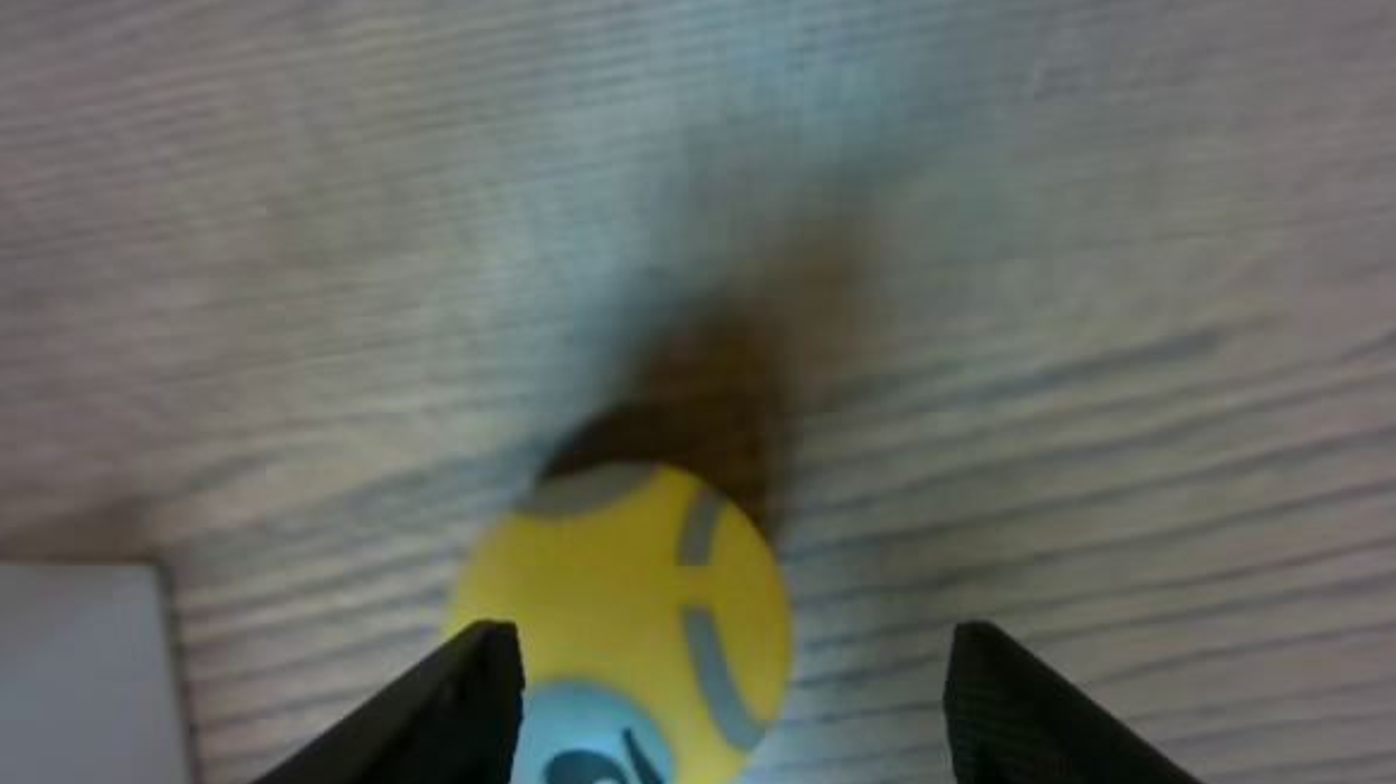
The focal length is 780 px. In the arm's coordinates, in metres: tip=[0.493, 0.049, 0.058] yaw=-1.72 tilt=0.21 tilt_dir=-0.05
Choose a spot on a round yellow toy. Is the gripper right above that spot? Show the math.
Round yellow toy: pixel (627, 574)
Going straight down, the gripper lands at: (723, 557)
Offset right in the picture ≈ -0.014 m
Offset up in the picture ≈ 0.000 m
Picture right, in the arm's axes = (cos(yaw), sin(yaw)) = (cos(-1.72), sin(-1.72)) = (-0.149, -0.989)
Picture up, in the arm's axes = (-sin(yaw), cos(yaw)) = (0.989, -0.149)
Move = offset right × picture right + offset up × picture up = -0.014 × (-0.149, -0.989) + 0.000 × (0.989, -0.149) = (0.002, 0.014) m
Target = tip + move = (0.493, 0.049) + (0.002, 0.014) = (0.495, 0.063) m
Length of the move = √(0.002² + 0.014²) = 0.014 m
Lined up (within 0.02 m)? 0.014 < 0.02, so yes
